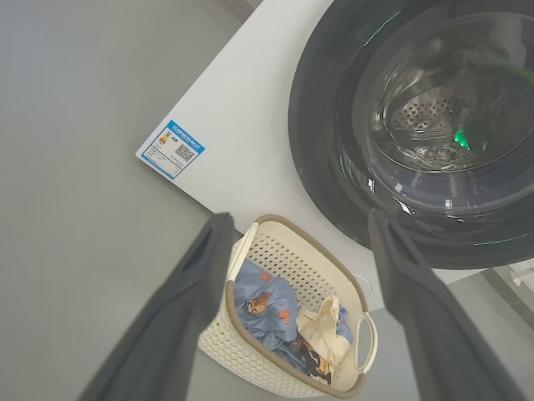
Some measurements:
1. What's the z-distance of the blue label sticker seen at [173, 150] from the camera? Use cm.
Roughly 54cm.
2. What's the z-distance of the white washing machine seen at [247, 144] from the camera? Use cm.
Roughly 52cm.
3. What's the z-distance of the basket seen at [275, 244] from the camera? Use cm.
Roughly 62cm.
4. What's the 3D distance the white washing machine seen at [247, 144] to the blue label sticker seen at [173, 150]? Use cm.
It's about 12cm.
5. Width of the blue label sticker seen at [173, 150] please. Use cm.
About 6cm, judging by the image.
